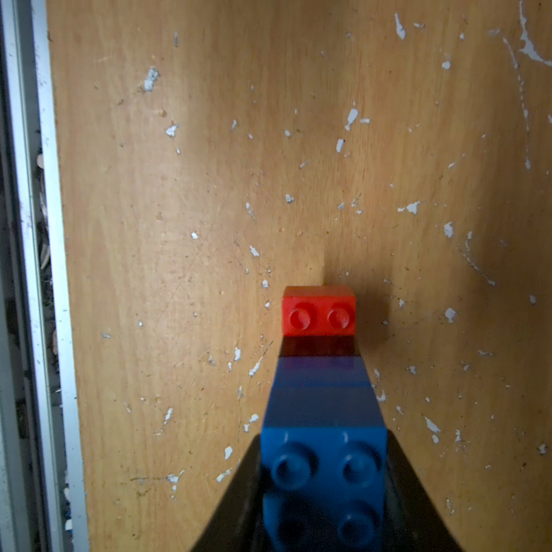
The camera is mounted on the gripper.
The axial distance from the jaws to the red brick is 3.9 cm.
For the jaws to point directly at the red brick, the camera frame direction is up.
